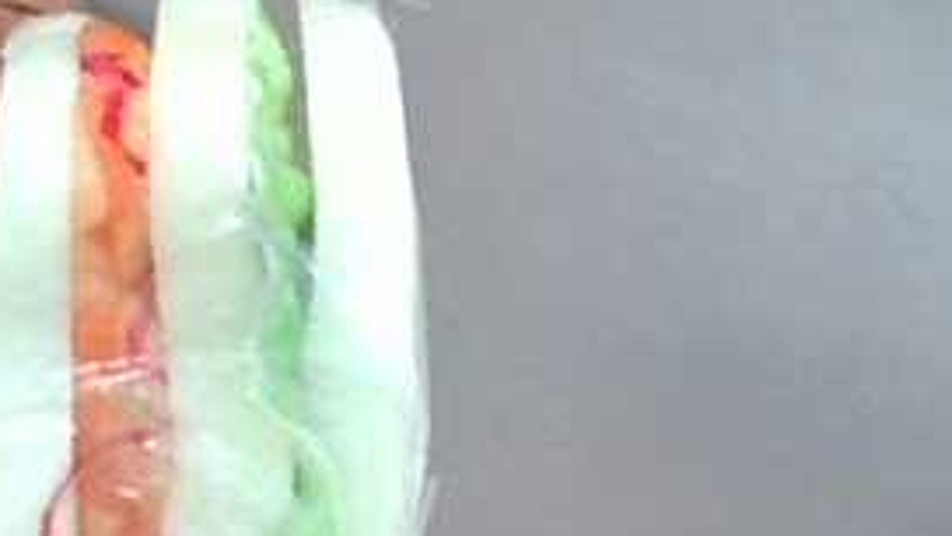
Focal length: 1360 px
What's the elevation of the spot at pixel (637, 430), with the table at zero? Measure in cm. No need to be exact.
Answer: Relative to the table, the height of the spot at pixel (637, 430) is 0 centimetres.
